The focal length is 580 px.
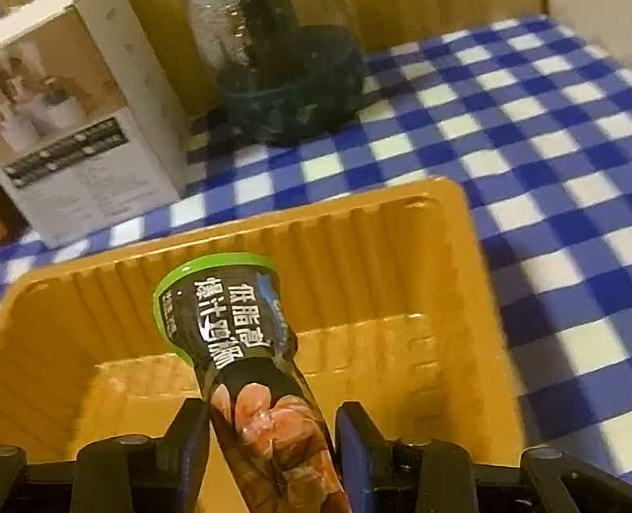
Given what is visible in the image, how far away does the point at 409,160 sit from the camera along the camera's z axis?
0.422 metres

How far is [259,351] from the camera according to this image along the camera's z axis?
0.154m

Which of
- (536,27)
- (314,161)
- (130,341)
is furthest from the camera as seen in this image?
(536,27)

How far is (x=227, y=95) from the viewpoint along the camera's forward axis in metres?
0.464

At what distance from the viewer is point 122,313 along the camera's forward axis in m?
0.334

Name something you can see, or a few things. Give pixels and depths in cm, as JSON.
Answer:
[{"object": "long green-and-black snack packet", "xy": [233, 327], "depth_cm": 16.0}, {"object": "tray", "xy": [481, 295], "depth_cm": 22.7}]

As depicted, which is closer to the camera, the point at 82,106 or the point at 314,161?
the point at 82,106

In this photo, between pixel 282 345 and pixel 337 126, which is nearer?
pixel 282 345

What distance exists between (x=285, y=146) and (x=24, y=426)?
0.974ft

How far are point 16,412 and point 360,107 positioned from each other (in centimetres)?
35.9

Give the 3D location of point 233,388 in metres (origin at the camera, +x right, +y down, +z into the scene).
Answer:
(-0.020, 0.032, 0.143)

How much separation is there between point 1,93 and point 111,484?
1.315ft

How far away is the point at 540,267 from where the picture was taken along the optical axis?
0.313 m

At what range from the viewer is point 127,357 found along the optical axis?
1.146ft

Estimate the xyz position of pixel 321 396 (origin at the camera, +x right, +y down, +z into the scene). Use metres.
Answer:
(0.003, 0.070, 0.294)

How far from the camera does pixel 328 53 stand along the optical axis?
44.0cm

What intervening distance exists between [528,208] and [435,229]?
0.105m

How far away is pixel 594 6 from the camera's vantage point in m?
0.464
